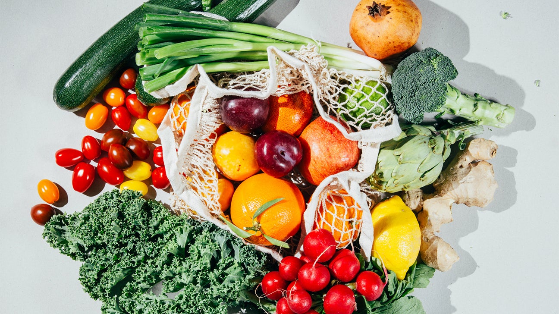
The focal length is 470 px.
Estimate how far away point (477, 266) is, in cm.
60.8
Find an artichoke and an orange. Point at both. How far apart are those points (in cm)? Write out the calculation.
Artichoke: at (417, 156), depth ~ 51.9 cm
Orange: at (273, 216), depth ~ 49.6 cm
Gap across the image ~ 17.0 cm
Depth gap = 51.9 - 49.6 = 2.3 cm
Distance = sqrt(gap across the image**2 + depth gap**2) = sqrt(17.0**2 + 2.3**2) = 17.2 cm
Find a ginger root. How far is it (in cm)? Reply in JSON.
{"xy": [449, 192], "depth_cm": 56.6}
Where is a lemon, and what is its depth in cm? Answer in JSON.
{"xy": [395, 236], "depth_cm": 52.8}
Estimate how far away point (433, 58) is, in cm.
50.7
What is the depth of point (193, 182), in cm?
54.5
